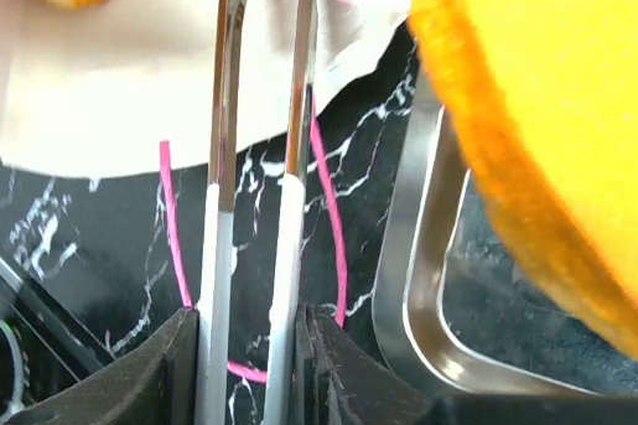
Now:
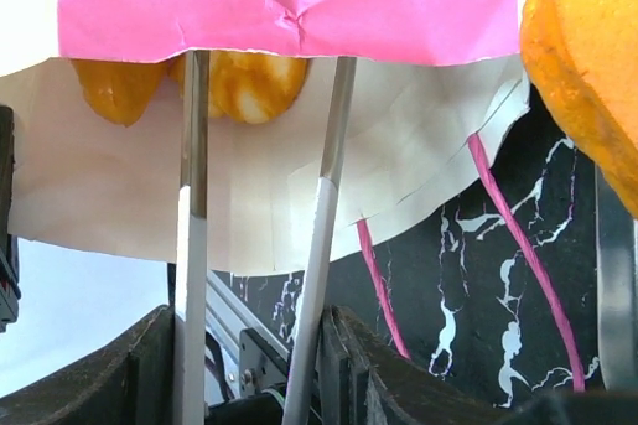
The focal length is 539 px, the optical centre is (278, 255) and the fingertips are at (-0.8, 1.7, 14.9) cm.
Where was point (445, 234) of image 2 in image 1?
[245, 174]
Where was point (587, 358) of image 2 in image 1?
[354, 297]
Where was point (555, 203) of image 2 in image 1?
[357, 162]
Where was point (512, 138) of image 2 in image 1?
[344, 93]
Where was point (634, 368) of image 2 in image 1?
[398, 311]
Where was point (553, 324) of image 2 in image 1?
[333, 266]
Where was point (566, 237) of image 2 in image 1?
[360, 192]
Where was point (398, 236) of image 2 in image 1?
[199, 165]
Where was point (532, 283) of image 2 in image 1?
[322, 228]
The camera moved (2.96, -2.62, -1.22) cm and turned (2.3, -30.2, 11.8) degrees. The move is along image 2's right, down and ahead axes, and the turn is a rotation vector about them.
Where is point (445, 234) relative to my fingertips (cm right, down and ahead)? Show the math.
Match in image 1: (245, 174)
Lens distortion: small
With the camera's turn undone = (245, 174) rotated by (-2.3, 30.2, -11.8) degrees = (530, 166)
Parallax in x = 530 − 445 = 85 px
Pixels from centre = 530 − 278 = 252 px
Depth = (focal length × move right − pixels from centre × move ahead) / parallax = (539 × 2.96 − 252 × (-1.22)) / 85 = (1595.44 − (-307.44)) / 85 = 1902.88 / 85 = 22.4 cm
Right of the camera = (x − centre x) × depth / focal length = (445 − 278) × 22.4 / 539 = 6.9 cm
Down from the camera = (y − centre y) × depth / focal length = (234 − 255) × 22.4 / 539 = -0.9 cm
Offset = (right, down, depth) − fingertips = (6.9, -0.9, 22.4) − (-0.8, 1.7, 14.9) = (7.7, -2.6, 7.5) cm
Between the fingers? no
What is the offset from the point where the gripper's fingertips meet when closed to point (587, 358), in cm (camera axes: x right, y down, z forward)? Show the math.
Match in image 1: (354, 297)
Lens distortion: small
With the camera's turn undone = (354, 297) rotated by (-2.3, 30.2, -11.8) degrees = (714, 277)
Parallax in x = 714 − 587 = 127 px
Pixels from centre = 714 − 278 = 436 px
Depth = (focal length × move right − pixels from centre × move ahead) / parallax = (539 × 2.96 − 436 × (-1.22)) / 127 = (1595.44 − (-531.92)) / 127 = 2127.36 / 127 = 16.8 cm
Right of the camera ≈ 9.8 cm
Down from the camera ≈ 3.2 cm
Offset = (right, down, depth) − fingertips = (9.8, 3.2, 16.8) − (-0.8, 1.7, 14.9) = (10.6, 1.5, 1.9) cm
Between the fingers? no
